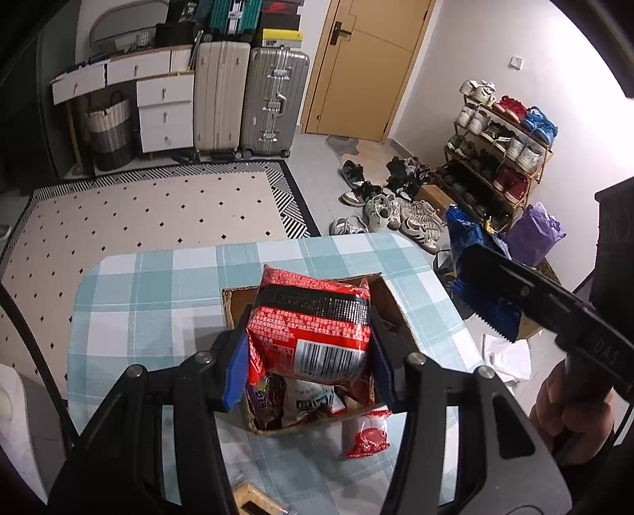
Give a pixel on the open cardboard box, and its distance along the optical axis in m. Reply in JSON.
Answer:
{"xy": [390, 305], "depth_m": 0.293}

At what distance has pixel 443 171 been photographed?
5.046 ft

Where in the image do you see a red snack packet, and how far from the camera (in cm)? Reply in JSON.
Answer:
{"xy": [311, 329], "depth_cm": 9.0}

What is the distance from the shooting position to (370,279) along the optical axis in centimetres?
31.0

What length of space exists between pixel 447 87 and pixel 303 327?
2.334 meters

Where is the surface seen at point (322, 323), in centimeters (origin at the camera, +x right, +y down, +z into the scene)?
(0.5, 2.9, 9.1)

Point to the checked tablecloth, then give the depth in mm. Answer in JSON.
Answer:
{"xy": [159, 301], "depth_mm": 316}

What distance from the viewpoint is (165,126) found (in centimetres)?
114.7

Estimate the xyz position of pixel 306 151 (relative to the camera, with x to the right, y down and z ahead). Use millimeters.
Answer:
(-35, -736, 1763)

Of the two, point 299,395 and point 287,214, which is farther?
point 287,214

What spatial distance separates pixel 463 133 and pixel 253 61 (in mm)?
1479

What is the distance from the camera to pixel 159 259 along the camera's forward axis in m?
0.364

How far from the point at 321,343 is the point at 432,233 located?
1.414m

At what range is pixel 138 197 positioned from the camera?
106.2cm

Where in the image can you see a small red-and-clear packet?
[367, 434]

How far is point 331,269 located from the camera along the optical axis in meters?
0.436

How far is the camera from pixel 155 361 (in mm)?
256

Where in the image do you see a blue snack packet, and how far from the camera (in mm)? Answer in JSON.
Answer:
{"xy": [470, 238], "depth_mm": 113}

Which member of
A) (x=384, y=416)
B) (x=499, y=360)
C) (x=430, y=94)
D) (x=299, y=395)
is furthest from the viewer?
(x=430, y=94)

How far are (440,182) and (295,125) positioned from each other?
3.541 ft

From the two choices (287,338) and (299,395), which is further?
(299,395)

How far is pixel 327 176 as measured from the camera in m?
1.551
